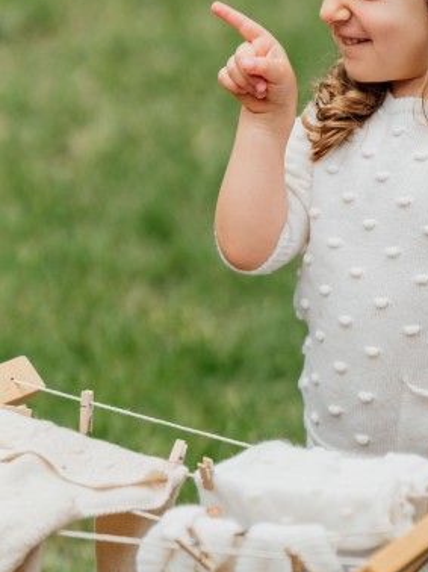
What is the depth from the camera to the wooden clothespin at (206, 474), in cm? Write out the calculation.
Edge pixels: (205, 457), (205, 490)
True span across the view ≈ 2.5 cm
Span in pixels = 490 − 457 = 33 px
Focal length ≈ 2600 px
Distance = focal length × true span / span in pixels = 2600 × 2.5 / 33 = 197.0 cm
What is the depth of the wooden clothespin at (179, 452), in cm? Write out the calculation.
Edge pixels: (182, 439), (174, 465)
True span across the view ≈ 2.1 cm
Span in pixels = √((182 − 174)² + (465 − 439)²) = 27 px
Distance = focal length × true span / span in pixels = 2600 × 2.1 / 27 = 202.2 cm
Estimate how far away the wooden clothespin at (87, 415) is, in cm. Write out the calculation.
Edge pixels: (87, 389), (85, 435)
True span across the view ≈ 3.7 cm
Span in pixels = √((87 − 85)² + (435 − 389)²) = 46 px
Distance = focal length × true span / span in pixels = 2600 × 3.7 / 46 = 209.1 cm
